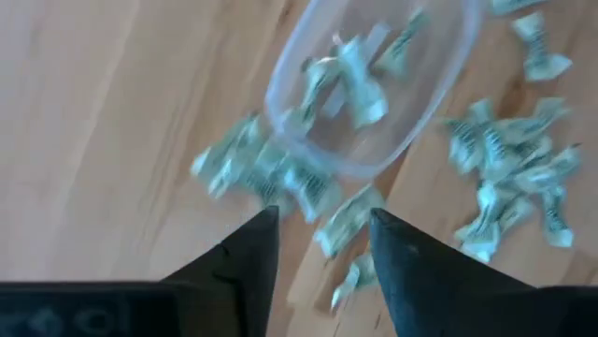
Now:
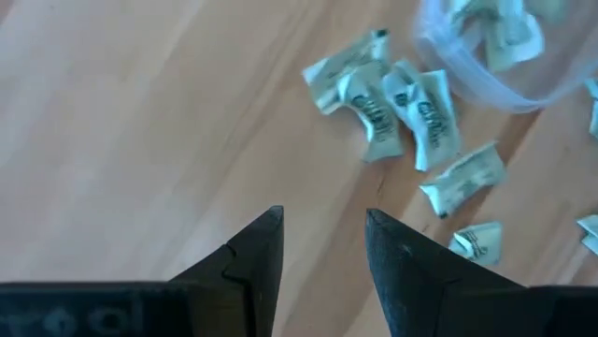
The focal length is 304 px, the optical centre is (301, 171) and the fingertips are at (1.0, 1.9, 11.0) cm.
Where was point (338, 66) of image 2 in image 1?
[221, 153]
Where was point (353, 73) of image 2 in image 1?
[233, 158]
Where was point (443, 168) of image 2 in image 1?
[331, 214]
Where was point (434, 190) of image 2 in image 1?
[324, 236]
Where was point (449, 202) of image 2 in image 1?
[337, 244]
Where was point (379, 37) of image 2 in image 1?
[252, 120]
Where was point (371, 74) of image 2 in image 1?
[249, 153]
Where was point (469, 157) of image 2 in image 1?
[351, 201]
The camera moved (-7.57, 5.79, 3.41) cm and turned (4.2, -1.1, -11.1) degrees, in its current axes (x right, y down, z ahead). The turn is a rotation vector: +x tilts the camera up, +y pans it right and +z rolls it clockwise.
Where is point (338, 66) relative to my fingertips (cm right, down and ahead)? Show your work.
Match in image 1: (221, 153)
Lens distortion: small
Without the rotation = (221, 153) rotated by (-4.2, 1.1, 11.1) degrees = (230, 161)
Parallax in x = 230 − 338 = -108 px
Pixels from centre = 230 − 301 = -71 px
Depth = (focal length × move right − pixels from centre × move ahead) / parallax = (304 × (-7.57) − (-71) × 3.41) / (-108) = (-2301.28 − (-242.11)) / (-108) = -2059.17 / (-108) = 19.1 cm
Right of the camera = (x − centre x) × depth / focal length = (338 − 301) × 19.1 / 304 = 2.3 cm
Down from the camera = (y − centre y) × depth / focal length = (66 − 171) × 19.1 / 304 = -6.6 cm
Offset = (right, down, depth) − fingertips = (2.3, -6.6, 19.1) − (1.0, 1.9, 11.0) = (1.3, -8.5, 8.1) cm
Between the fingers? no
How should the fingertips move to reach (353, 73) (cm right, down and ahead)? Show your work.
Match in image 1: (233, 158)
Lens distortion: small
Without the rotation = (233, 158) rotated by (-4.2, 1.1, 11.1) degrees = (241, 168)
Parallax in x = 241 − 353 = -112 px
Pixels from centre = 241 − 301 = -60 px
Depth = (focal length × move right − pixels from centre × move ahead) / parallax = (304 × (-7.57) − (-60) × 3.41) / (-112) = (-2301.28 − (-204.6)) / (-112) = -2096.68 / (-112) = 18.7 cm
Right of the camera = (x − centre x) × depth / focal length = (353 − 301) × 18.7 / 304 = 3.2 cm
Down from the camera = (y − centre y) × depth / focal length = (73 − 171) × 18.7 / 304 = -6.0 cm
Offset = (right, down, depth) − fingertips = (3.2, -6.0, 18.7) − (1.0, 1.9, 11.0) = (2.2, -7.9, 7.7) cm
Between the fingers? no
